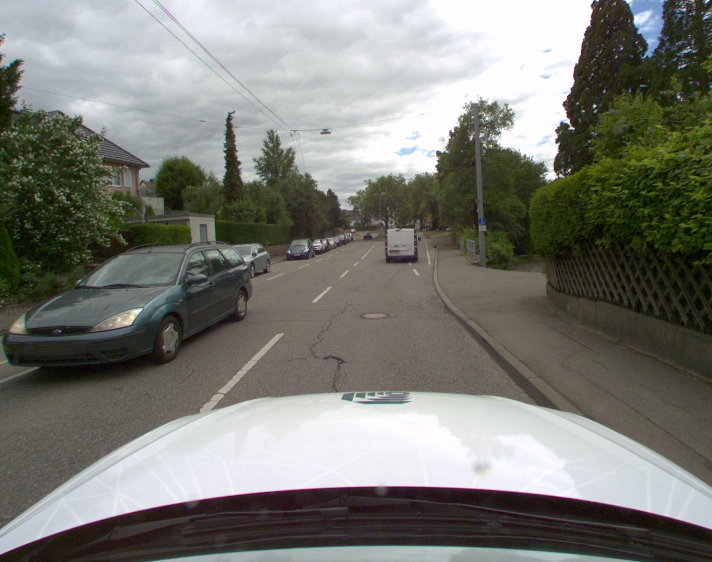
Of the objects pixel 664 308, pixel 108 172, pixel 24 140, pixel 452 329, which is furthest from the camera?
pixel 108 172

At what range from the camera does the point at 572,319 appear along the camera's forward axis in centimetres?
627

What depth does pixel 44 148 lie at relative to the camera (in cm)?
1221

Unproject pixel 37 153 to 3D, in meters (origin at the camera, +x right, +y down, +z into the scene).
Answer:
(-9.32, -3.73, 12.23)

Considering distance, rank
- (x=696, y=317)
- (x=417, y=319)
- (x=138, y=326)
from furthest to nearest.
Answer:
(x=417, y=319) → (x=138, y=326) → (x=696, y=317)

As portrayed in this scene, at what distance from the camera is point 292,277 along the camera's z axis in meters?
15.7

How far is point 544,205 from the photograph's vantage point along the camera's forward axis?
6647 mm

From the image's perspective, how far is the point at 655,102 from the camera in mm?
5940

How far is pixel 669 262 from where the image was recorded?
4134 mm

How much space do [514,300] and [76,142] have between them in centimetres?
1245

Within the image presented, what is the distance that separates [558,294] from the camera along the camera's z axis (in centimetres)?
701

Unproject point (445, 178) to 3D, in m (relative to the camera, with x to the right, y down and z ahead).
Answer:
(9.01, -10.19, 40.55)

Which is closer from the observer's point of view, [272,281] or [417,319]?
[417,319]

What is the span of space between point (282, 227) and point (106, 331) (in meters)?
34.5

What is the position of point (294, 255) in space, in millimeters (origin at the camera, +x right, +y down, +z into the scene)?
(-4613, -1985, 31899)

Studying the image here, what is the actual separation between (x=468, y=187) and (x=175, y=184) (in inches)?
1177

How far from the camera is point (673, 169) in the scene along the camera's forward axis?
11.9ft

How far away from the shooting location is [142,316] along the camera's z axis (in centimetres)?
515

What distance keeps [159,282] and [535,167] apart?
56113mm

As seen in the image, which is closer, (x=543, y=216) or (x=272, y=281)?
(x=543, y=216)

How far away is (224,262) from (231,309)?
3.08 feet

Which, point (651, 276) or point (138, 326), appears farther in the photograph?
point (138, 326)

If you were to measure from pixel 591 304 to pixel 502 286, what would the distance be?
5346 millimetres
